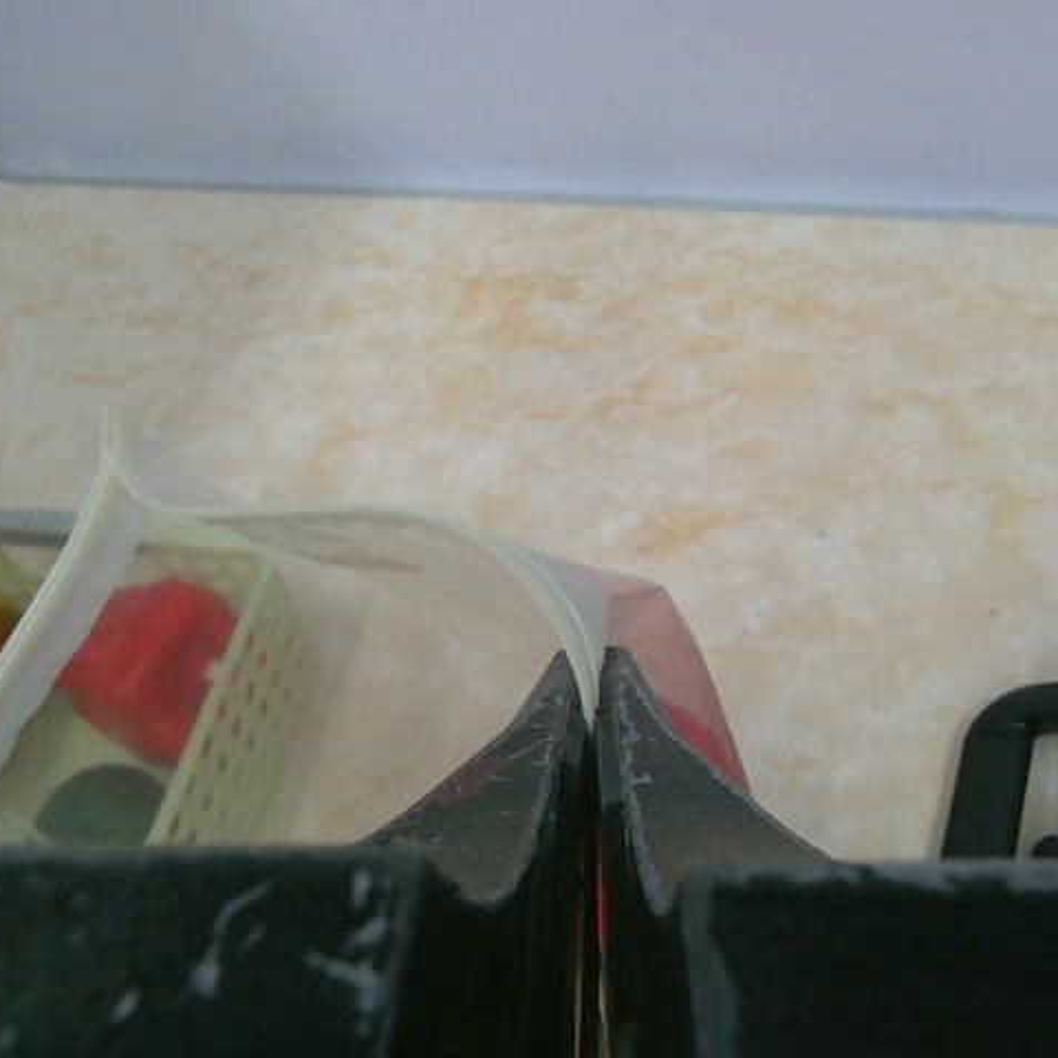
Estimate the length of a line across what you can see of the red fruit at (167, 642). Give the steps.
Real span ≈ 6.7 cm
Endpoints: (108, 735), (203, 587)
Span in pixels = √((203 − 108)² + (735 − 587)²) = 176 px
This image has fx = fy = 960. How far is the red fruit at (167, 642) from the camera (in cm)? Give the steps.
Distance from the camera = focal length × real span / span in pixels = 960 × 6.7 / 176 = 36.5 cm
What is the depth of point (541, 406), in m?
0.525
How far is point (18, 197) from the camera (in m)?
0.697
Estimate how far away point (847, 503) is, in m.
0.468
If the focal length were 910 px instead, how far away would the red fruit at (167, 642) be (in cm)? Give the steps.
Distance from the camera = focal length × real span / span in pixels = 910 × 6.7 / 176 = 34.6 cm
